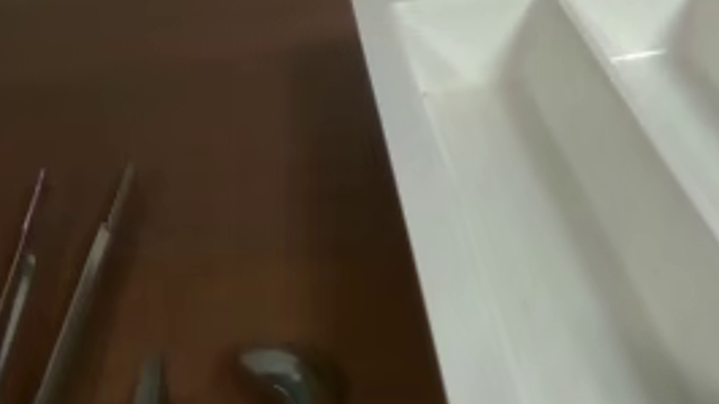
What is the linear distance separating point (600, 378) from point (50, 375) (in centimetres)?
18.9

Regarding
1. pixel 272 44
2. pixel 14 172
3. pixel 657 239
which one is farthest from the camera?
pixel 272 44

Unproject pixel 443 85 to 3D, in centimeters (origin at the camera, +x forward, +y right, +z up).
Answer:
(42.8, 4.1, 5.7)

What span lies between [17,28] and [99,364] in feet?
0.958

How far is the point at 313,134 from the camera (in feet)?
1.362

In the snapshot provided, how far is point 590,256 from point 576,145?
0.206ft

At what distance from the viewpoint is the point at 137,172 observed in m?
0.408

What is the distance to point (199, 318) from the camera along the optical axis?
334mm

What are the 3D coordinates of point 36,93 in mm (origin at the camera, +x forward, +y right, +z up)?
(471, -174, 59)

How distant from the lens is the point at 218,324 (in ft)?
1.088

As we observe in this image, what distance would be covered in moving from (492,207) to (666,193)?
0.080 meters

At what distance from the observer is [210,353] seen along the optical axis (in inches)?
12.61

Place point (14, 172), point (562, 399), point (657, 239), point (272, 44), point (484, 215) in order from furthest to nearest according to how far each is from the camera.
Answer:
point (272, 44)
point (14, 172)
point (484, 215)
point (657, 239)
point (562, 399)

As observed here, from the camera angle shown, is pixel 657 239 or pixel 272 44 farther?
pixel 272 44

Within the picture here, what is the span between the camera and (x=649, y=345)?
0.990 feet

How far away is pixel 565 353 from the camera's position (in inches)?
11.98

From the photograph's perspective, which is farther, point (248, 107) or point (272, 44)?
point (272, 44)

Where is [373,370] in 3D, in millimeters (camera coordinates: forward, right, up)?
(307, 5, -56)

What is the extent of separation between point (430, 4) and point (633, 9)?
99mm

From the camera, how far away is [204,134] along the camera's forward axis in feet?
1.393

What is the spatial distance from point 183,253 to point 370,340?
0.092m

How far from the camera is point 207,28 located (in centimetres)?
50.7

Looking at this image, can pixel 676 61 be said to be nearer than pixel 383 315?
No
